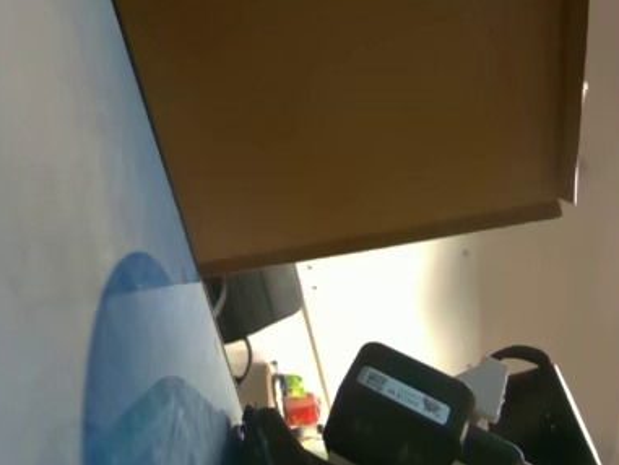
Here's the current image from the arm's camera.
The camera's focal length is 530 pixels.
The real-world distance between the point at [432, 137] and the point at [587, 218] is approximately 2322 millimetres.
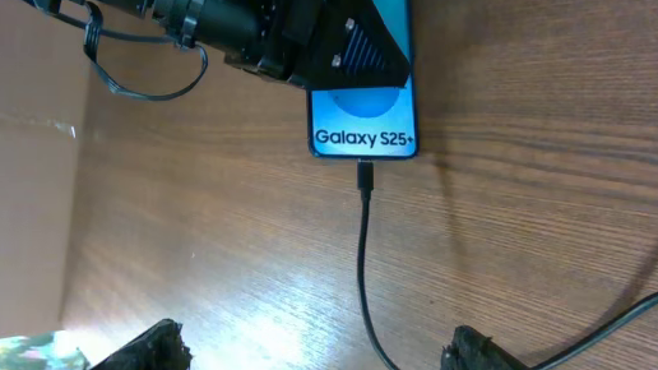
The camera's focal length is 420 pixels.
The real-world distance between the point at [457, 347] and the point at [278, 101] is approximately 335 millimetres.
